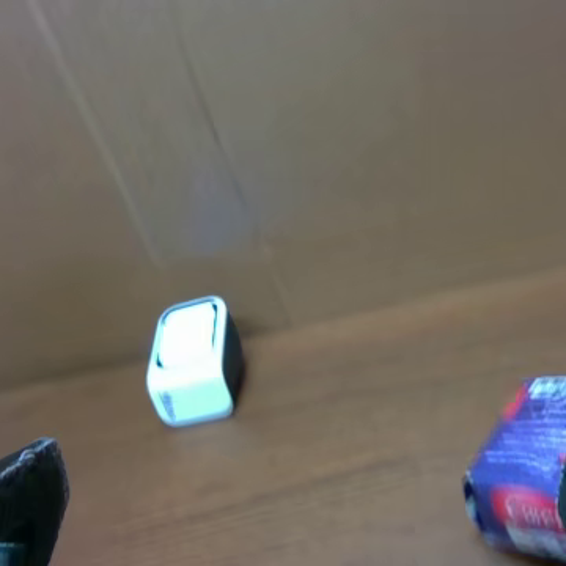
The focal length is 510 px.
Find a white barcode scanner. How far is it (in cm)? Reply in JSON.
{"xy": [197, 360], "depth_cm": 55.8}
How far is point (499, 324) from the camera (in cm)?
54.8
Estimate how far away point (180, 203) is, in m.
0.637
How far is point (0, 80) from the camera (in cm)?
59.0
